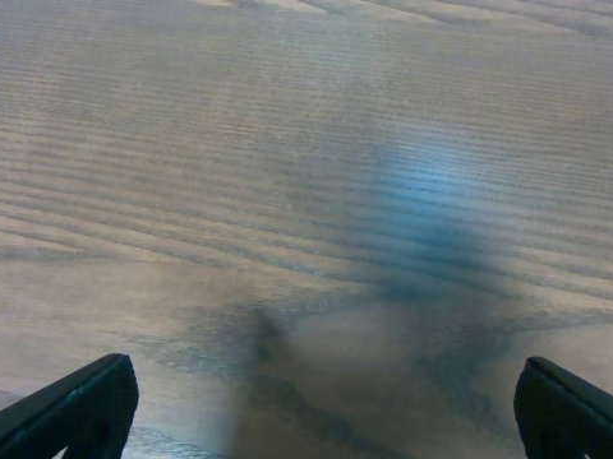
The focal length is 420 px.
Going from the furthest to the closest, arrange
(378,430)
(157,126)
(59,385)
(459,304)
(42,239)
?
1. (157,126)
2. (42,239)
3. (459,304)
4. (378,430)
5. (59,385)

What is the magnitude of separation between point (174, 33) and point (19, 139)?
107 millimetres

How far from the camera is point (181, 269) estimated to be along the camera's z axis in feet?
0.619

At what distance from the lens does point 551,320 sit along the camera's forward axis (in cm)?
17.3

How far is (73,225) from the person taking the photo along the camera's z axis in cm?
20.0

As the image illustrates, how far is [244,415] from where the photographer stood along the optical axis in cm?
16.1

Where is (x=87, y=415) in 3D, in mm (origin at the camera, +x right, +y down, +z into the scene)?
(-41, 35, 79)

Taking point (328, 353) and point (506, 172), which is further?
point (506, 172)

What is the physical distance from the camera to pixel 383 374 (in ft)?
0.543

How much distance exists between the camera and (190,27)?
0.259 m

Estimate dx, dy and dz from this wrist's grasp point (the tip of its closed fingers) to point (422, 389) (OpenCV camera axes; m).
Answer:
(0.043, 0.030, 0.067)

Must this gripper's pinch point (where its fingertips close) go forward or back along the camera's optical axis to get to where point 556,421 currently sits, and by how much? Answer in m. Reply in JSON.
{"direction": "back", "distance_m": 0.017}

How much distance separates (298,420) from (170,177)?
12.9 cm

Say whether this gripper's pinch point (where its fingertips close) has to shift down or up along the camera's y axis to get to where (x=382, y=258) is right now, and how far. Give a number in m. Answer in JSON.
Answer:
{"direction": "up", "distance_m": 0.021}

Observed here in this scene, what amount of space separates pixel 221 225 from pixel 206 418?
3.30 inches

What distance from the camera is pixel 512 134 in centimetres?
21.6

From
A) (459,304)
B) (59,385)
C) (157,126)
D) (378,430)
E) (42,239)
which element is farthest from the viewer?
(157,126)

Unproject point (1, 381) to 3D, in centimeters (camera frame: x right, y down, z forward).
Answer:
(-12.2, 6.1, 17.0)

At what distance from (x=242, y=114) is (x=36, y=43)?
14.2cm

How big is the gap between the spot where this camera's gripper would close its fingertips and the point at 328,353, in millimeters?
77

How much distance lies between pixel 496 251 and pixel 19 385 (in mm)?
210

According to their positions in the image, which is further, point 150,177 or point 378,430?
point 150,177

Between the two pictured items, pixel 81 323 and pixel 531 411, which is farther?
pixel 81 323

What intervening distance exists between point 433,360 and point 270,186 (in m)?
0.109

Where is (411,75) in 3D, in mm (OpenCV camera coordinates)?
(61, -89, 236)

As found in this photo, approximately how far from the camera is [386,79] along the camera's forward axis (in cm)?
23.6

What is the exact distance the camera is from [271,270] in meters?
0.187
